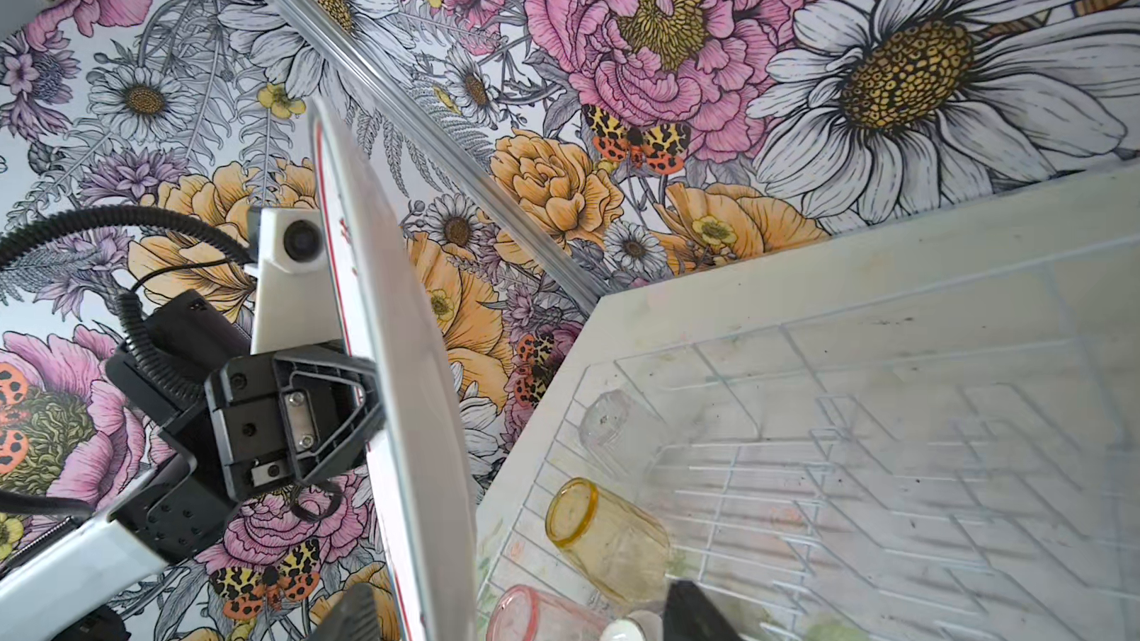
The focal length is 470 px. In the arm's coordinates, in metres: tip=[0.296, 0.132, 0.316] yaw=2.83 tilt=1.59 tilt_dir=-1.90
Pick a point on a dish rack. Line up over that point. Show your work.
Dish rack: pixel (927, 483)
Going straight down, the gripper lands at: (514, 607)
Offset right in the picture ≈ 0.097 m
Offset up in the picture ≈ 0.192 m
Picture right, in the arm's axes = (cos(yaw), sin(yaw)) = (cos(2.83), sin(2.83)) = (-0.952, 0.307)
Picture up, in the arm's axes = (-sin(yaw), cos(yaw)) = (-0.307, -0.952)
Move = offset right * picture right + offset up * picture up = 0.097 * (-0.952, 0.307) + 0.192 * (-0.307, -0.952) = (-0.151, -0.153) m
New position = tip + move = (0.296, 0.132) + (-0.151, -0.153) = (0.145, -0.021) m
Length of the move = sqrt((-0.151)^2 + (-0.153)^2) = 0.215 m
Already lined up (within 0.02 m)? 0.215 >= 0.02, so no
